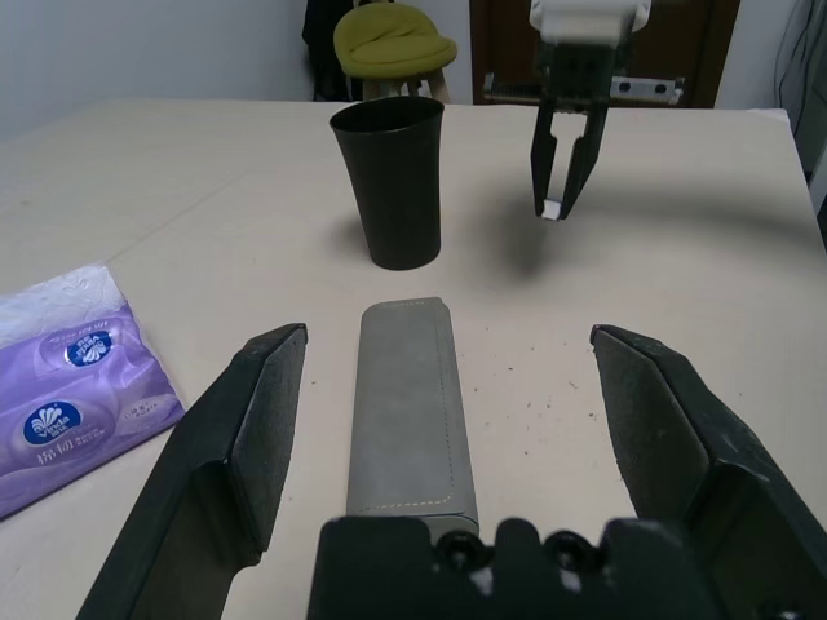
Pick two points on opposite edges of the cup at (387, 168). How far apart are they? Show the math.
Actual span ≈ 13.0 cm
Opposite edges: (387, 98), (387, 268)
Span in the image = 268 - 98 = 170 px
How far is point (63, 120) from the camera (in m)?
1.000
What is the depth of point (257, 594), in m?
0.219
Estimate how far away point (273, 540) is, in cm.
23.8
